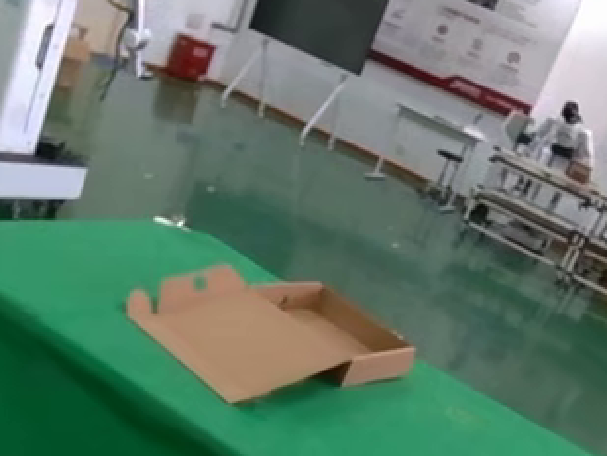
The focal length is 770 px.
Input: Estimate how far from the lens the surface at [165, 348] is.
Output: 108.1 cm.
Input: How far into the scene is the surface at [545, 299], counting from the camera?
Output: 603.5 cm.
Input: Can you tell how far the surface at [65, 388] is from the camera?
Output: 101.2 cm.
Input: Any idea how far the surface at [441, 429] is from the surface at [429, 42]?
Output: 785.3 cm.
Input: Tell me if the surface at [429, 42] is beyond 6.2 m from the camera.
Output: Yes.
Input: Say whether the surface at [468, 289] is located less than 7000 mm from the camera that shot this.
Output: Yes.
